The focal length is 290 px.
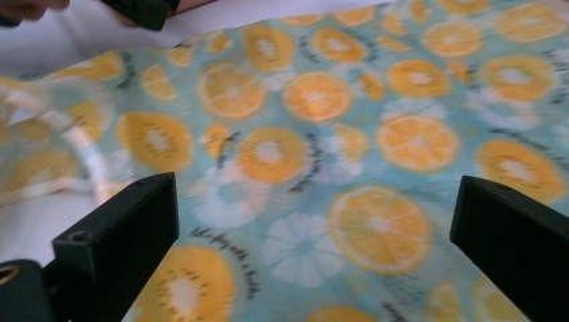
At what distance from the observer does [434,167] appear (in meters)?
0.18

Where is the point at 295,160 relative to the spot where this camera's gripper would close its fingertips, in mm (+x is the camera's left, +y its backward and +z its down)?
(1, -71, -7)

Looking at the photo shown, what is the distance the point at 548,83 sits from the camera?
0.686 ft

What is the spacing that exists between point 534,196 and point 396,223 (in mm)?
80

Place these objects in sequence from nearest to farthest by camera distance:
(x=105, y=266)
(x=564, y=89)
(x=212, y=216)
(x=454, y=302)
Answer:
(x=105, y=266) → (x=454, y=302) → (x=212, y=216) → (x=564, y=89)

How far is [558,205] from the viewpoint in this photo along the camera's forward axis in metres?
0.15

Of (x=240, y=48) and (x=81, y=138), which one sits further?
(x=240, y=48)

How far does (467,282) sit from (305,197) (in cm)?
8.8

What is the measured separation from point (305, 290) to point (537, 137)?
0.565 feet

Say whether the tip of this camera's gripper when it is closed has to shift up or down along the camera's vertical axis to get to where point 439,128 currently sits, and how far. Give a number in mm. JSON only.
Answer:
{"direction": "up", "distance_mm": 28}

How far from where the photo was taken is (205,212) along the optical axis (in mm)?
164

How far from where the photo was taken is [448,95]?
0.693 feet

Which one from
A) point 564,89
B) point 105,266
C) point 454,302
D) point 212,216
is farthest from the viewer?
point 564,89

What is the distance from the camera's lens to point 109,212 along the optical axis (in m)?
0.07

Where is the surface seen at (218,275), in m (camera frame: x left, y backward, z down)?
(0.032, -0.142, 0.056)

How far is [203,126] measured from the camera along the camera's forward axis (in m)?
0.20

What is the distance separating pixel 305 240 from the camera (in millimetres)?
152

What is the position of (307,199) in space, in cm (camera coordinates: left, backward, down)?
(-1.4, -16.7, 2.2)

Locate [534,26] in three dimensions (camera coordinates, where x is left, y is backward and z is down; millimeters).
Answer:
(-213, -247, -115)

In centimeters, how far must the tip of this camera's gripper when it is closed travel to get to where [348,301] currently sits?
6.5

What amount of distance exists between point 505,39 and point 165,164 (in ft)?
0.95

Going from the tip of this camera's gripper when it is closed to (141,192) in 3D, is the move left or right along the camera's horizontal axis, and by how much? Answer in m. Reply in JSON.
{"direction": "left", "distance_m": 0.047}

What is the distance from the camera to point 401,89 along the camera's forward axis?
0.720 feet

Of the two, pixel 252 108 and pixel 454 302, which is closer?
pixel 454 302

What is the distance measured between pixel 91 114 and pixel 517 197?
20.2 centimetres

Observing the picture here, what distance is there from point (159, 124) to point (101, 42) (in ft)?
0.53

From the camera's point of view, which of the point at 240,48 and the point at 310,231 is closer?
the point at 310,231
